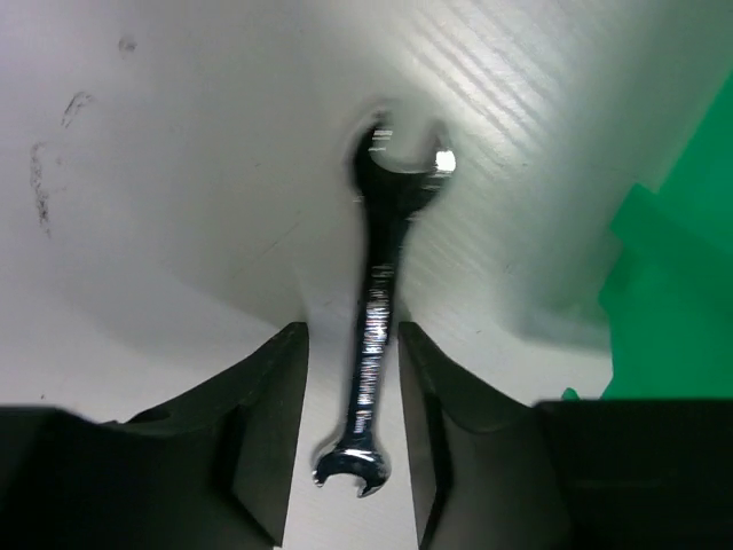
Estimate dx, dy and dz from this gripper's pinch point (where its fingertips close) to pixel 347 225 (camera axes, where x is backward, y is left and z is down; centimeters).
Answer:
(1.5, 0.1, -3.3)

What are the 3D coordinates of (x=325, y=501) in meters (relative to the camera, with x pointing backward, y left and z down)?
(-0.205, 0.020, 0.101)

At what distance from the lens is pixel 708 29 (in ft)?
0.352

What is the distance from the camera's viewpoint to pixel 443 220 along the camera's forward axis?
5.27 inches

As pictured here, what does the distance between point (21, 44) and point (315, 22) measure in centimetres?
7.3

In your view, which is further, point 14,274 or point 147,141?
point 14,274

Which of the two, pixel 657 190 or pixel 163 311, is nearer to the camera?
pixel 657 190

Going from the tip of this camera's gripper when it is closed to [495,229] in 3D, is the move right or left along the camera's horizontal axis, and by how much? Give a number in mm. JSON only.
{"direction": "right", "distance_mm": 44}

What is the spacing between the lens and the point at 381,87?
115 millimetres

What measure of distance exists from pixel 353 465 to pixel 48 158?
5.97 inches

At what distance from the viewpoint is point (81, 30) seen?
0.108m

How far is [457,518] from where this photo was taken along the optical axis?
65 millimetres

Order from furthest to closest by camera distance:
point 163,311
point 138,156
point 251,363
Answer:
point 163,311
point 138,156
point 251,363

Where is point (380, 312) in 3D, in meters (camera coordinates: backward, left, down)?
(-0.150, -0.004, 0.010)

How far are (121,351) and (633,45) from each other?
0.183 meters

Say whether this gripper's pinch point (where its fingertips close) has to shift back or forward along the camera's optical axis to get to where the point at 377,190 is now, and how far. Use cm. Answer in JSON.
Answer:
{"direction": "back", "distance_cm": 2.2}

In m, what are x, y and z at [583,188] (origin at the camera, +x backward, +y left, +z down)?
(-0.128, -0.062, -0.027)

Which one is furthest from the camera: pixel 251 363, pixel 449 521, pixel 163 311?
pixel 163 311

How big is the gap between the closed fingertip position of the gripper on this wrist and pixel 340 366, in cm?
2.1

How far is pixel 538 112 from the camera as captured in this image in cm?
11.8

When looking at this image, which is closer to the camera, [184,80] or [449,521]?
[449,521]

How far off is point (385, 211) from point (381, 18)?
1.92 inches

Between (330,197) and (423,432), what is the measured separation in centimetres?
7.4

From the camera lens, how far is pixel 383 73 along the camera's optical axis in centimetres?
11.3

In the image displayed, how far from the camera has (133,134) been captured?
0.121 m

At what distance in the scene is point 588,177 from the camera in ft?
0.416

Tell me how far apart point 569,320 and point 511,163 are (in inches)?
2.42
